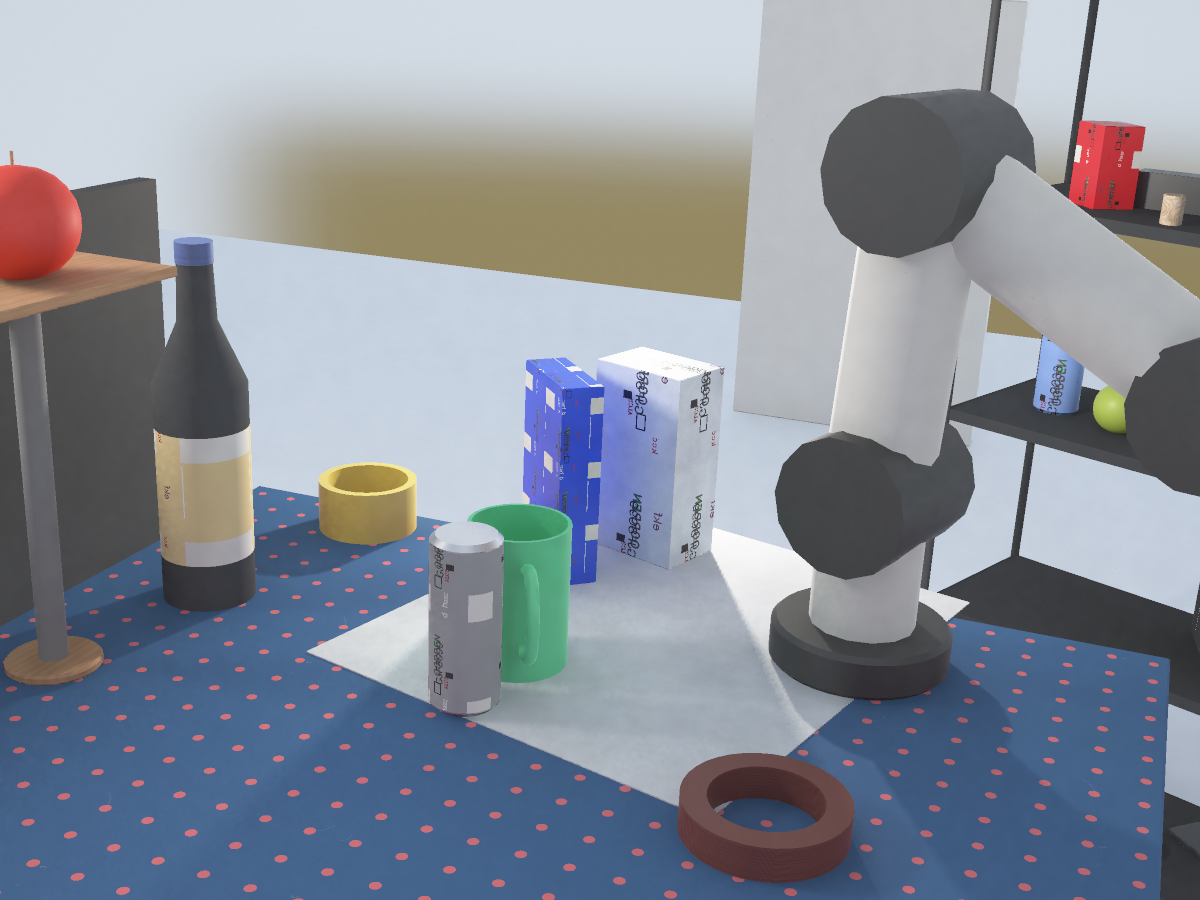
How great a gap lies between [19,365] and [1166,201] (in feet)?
4.971

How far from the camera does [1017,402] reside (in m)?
2.277

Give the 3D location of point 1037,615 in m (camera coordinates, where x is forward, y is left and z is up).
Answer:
(2.298, -0.685, -0.259)

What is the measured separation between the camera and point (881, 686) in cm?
110.2

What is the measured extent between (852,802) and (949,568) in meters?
2.481

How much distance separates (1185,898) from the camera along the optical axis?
7.046 feet

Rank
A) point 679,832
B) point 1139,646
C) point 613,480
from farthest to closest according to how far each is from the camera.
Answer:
point 1139,646
point 613,480
point 679,832

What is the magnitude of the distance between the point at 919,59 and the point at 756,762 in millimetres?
3289

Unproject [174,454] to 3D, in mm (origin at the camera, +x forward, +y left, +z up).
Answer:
(1167, 338, -4)

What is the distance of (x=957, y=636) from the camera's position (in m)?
1.224

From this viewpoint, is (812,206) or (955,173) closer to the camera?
(955,173)

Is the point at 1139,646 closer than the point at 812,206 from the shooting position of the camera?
Yes

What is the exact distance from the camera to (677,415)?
50.43 inches

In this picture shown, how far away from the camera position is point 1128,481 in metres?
3.949

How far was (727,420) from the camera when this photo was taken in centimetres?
431.6

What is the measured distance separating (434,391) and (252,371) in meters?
0.600

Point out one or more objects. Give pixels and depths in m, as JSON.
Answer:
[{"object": "can", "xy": [465, 618], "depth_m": 1.031}, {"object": "mug", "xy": [533, 588], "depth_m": 1.058}]

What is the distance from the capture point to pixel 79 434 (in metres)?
1.396
